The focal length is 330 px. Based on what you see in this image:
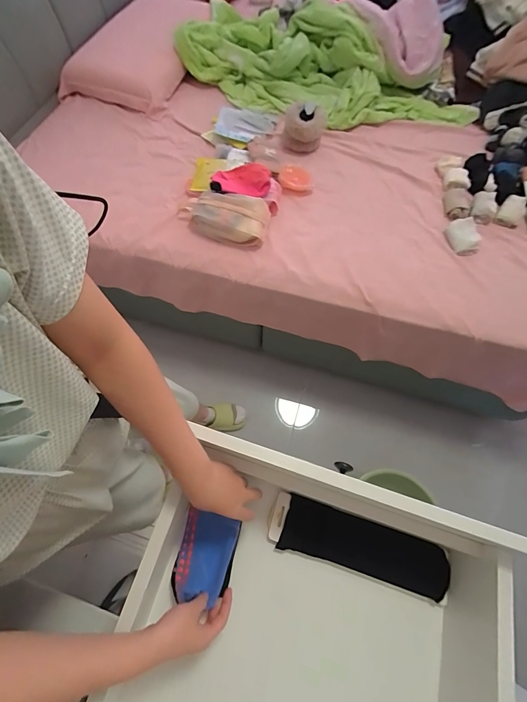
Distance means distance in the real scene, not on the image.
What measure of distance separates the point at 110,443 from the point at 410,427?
47.05 inches

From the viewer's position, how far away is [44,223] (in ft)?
0.799

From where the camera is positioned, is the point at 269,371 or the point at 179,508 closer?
the point at 179,508

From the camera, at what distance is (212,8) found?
154.1cm

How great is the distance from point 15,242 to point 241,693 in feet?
2.183

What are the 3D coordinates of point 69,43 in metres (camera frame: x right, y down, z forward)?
(-0.789, -1.244, 1.230)

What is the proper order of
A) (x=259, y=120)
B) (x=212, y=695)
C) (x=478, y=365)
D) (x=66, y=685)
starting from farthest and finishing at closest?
(x=259, y=120) → (x=478, y=365) → (x=212, y=695) → (x=66, y=685)

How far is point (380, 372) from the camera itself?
49.53 inches

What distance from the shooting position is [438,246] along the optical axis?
3.227ft

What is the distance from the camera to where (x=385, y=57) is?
3.919ft

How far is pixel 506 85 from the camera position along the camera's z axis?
3.833ft

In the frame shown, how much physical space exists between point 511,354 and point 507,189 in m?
0.529

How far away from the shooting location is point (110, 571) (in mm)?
1014

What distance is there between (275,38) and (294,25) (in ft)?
0.316

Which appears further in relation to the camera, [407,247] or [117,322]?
[407,247]

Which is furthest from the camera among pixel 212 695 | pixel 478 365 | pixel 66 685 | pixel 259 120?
pixel 259 120

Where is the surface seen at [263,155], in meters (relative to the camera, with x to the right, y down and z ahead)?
(-0.004, -0.657, 1.069)

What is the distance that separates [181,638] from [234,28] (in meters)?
2.077

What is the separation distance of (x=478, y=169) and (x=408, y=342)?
0.636m

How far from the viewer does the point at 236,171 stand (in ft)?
3.237

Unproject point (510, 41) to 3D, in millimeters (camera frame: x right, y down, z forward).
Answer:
(815, -1029, 1087)

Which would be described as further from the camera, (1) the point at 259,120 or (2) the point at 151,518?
(1) the point at 259,120

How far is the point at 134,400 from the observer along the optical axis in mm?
358
